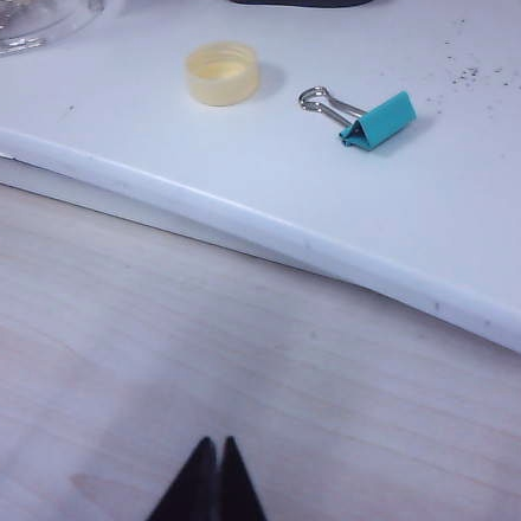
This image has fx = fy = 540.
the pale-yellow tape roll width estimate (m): 0.032
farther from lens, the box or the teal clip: box
